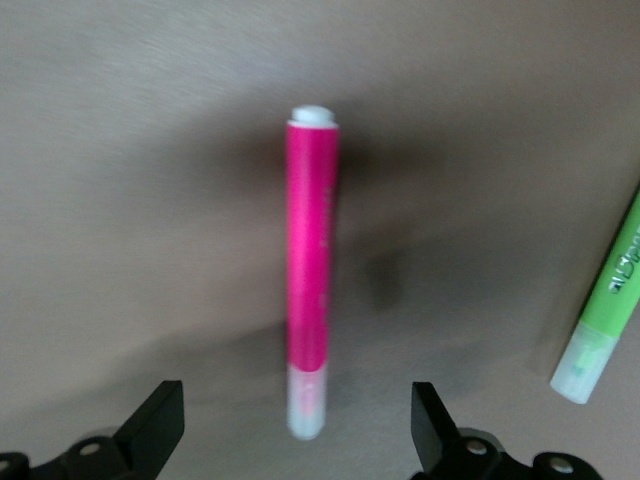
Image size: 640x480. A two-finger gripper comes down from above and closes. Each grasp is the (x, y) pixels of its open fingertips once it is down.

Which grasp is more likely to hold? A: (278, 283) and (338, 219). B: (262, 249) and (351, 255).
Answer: B

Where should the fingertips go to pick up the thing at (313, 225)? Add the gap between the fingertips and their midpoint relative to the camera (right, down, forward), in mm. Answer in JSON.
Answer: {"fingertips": [[262, 302], [352, 299]], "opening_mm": 37, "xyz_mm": [-6, 23, 160]}

